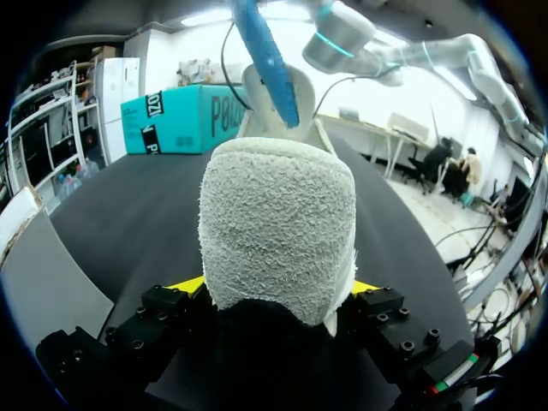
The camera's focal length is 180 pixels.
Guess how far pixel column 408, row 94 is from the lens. around 85.0 inches
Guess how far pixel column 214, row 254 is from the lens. around 2.6 inches
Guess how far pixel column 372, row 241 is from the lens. around 7.4 inches
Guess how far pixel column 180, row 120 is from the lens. around 12.5 inches
